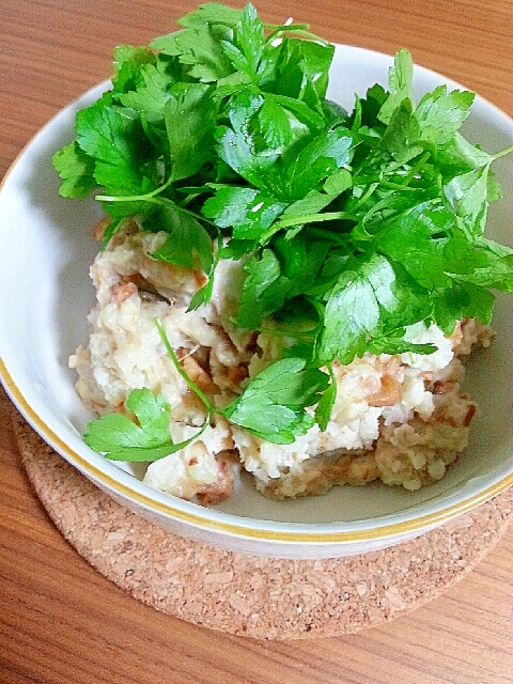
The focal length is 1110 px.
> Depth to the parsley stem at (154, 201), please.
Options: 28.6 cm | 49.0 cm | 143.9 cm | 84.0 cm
28.6 cm
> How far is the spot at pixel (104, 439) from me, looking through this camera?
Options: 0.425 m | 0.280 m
0.280 m
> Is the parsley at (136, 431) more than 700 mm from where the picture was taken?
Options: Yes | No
No
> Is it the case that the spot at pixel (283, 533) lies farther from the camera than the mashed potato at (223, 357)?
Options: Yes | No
No
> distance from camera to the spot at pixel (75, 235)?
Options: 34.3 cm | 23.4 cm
34.3 cm
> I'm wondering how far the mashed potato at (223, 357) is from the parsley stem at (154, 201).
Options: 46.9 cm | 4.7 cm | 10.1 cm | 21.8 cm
4.7 cm
